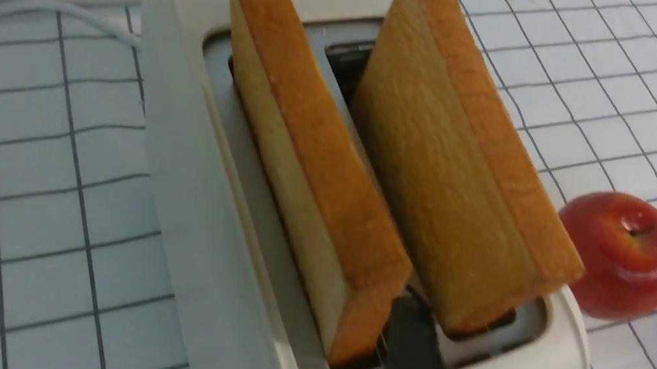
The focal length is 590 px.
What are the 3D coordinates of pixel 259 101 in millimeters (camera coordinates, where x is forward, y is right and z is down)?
(193, -22, -27)

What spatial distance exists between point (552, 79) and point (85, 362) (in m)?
0.435

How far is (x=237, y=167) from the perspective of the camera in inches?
8.31

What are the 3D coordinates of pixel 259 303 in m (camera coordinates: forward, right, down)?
(0.190, -0.022, 0.038)

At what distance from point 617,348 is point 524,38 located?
28.8 cm

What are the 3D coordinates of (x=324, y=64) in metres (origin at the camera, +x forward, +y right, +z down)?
(0.255, -0.002, -0.052)

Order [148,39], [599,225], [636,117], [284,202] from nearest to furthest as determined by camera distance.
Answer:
1. [284,202]
2. [148,39]
3. [599,225]
4. [636,117]

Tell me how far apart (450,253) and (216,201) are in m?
0.083

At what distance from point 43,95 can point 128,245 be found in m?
0.128

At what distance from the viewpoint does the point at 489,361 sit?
0.655 feet

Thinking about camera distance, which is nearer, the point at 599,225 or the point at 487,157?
the point at 487,157

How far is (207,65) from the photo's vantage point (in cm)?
23.8

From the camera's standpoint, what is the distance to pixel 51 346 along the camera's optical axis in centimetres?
32.5

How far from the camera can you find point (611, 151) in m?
0.501

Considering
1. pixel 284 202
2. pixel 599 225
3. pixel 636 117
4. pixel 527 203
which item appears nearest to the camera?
pixel 527 203

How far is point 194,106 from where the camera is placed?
226mm

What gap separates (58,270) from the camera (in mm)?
347

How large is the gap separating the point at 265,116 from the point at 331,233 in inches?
2.14

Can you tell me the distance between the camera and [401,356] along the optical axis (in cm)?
9.3

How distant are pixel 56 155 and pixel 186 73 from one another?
7.69 inches

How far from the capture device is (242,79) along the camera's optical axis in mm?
210

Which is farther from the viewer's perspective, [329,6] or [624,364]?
[624,364]

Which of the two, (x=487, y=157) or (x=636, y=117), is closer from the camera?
(x=487, y=157)
